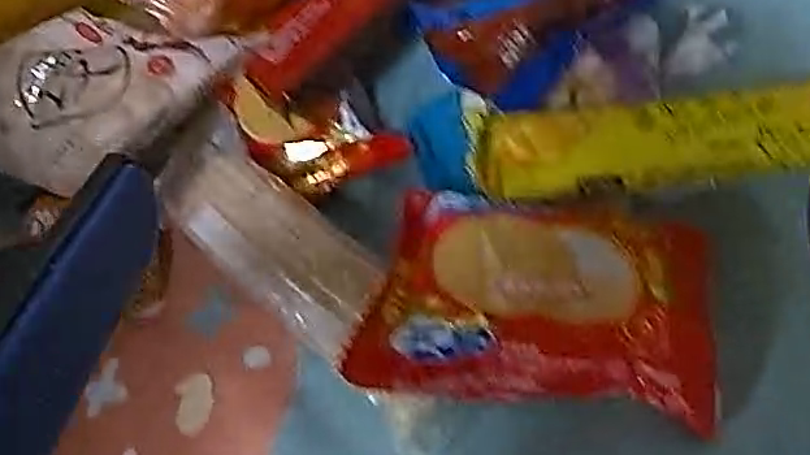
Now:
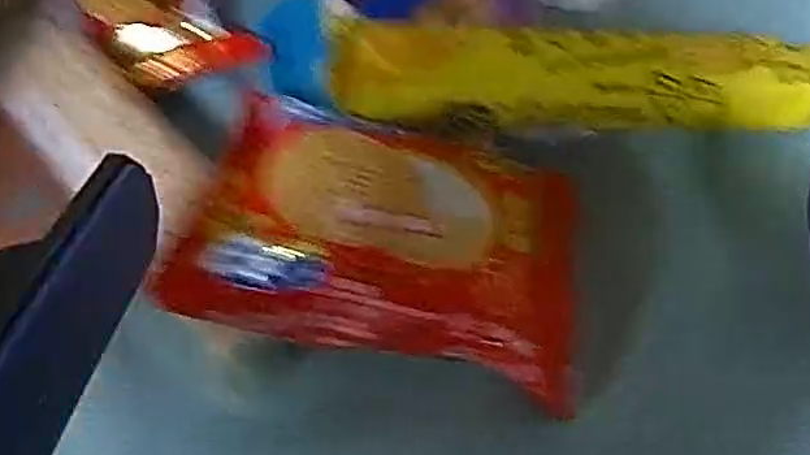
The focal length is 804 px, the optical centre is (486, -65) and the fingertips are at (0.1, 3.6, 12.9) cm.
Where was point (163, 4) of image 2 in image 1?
[315, 120]
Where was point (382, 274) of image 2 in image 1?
[544, 335]
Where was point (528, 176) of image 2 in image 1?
[662, 233]
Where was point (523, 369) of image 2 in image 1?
[672, 401]
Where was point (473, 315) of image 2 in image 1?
[626, 360]
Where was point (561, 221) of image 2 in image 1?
[695, 269]
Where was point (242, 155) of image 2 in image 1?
[406, 247]
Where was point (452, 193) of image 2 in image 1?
[597, 257]
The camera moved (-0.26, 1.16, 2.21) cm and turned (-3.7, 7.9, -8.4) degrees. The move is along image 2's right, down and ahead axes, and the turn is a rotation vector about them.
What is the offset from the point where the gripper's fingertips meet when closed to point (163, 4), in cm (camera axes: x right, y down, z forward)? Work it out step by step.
Match in image 1: (315, 120)
Lens distortion: significant, but it mostly cancels in the depth
With the camera's turn undone = (315, 120) rotated by (3.7, -7.9, 8.4) degrees = (175, 37)
Disparity in y = 37 − 4 = 33 px
Pixels from centre = 37 − (-65) = 102 px
Depth = (focal length × move down − pixels from centre × move ahead) / disparity = (804 × 1.16 − 102 × 2.21) / 33 = (932.64 − 225.42) / 33 = 707.22 / 33 = 21.4 cm
Right of the camera ≈ -9.2 cm
Down from the camera ≈ 2.0 cm
From the fingertips = (right, down, depth) − fingertips = (-9.2, 2.0, 21.4) − (0.1, 3.6, 12.9) = (-9.3, -1.6, 8.5) cm
Between the fingers? no
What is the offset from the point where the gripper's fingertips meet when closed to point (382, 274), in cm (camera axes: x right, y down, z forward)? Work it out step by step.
Match in image 1: (544, 335)
Lens distortion: too large to triangulate
Depth ≈ 13.6 cm
Right of the camera ≈ -1.9 cm
Down from the camera ≈ 6.2 cm
From the fingertips = (right, down, depth) − fingertips = (-1.9, 6.2, 13.6) − (0.1, 3.6, 12.9) = (-2.0, 2.6, 0.7) cm
Between the fingers? no
